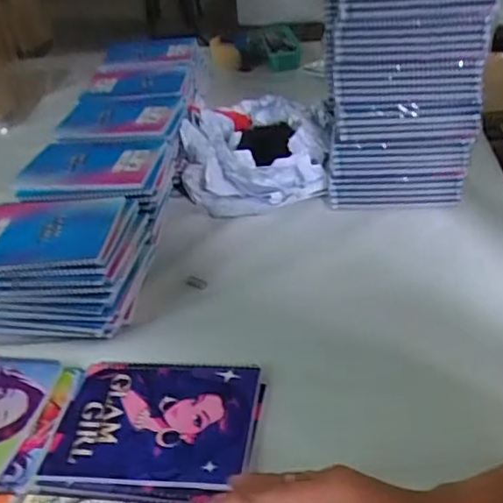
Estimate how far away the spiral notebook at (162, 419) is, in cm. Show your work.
Edges: (59, 422), (253, 434)
Actual size ~ 20.0 cm
Apparent size = sqrt((253 - 59)**2 + (434 - 422)**2) = 194 px
Focal length ~ 570 px
Depth = focal length * actual size / apparent size = 570 * 20.0 / 194 = 58.8 cm
